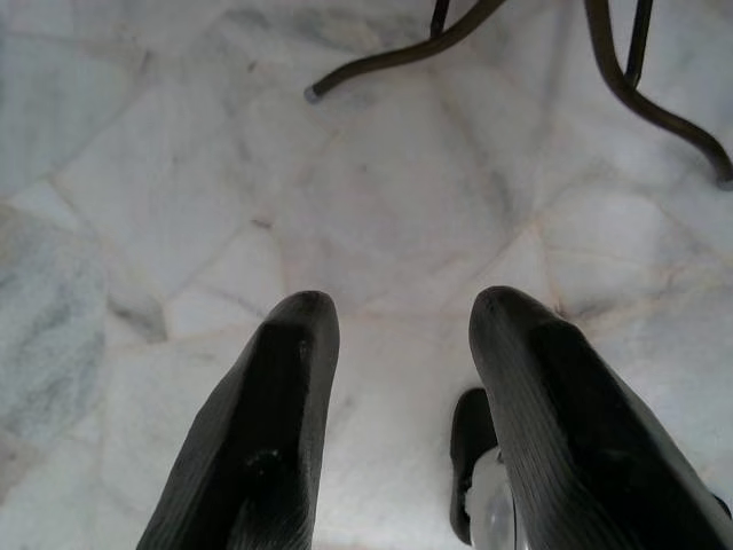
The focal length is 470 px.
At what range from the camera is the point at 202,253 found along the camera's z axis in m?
0.727

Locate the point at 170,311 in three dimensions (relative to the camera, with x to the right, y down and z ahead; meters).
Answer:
(-0.306, 0.058, 0.711)

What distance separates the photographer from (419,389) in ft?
2.136

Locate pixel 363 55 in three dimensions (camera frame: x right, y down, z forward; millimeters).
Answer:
(-13, -371, 799)

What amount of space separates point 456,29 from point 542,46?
270 mm

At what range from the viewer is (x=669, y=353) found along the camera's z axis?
635 millimetres

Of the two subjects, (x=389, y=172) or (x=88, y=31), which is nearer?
(x=389, y=172)

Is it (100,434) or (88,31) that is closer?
(100,434)

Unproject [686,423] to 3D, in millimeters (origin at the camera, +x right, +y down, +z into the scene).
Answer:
(416, 199, 616)

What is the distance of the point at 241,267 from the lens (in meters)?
0.712

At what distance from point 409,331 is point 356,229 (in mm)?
171

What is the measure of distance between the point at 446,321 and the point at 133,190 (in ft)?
1.839

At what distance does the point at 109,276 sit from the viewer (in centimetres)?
74.0

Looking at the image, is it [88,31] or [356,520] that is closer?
[356,520]

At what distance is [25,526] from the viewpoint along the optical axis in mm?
673

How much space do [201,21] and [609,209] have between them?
0.769m

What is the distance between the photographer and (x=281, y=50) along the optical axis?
2.688 ft

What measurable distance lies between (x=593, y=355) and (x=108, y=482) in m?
0.787

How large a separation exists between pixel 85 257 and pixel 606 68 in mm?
792

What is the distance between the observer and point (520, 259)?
675mm

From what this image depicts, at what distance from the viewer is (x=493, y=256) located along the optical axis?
2.229ft
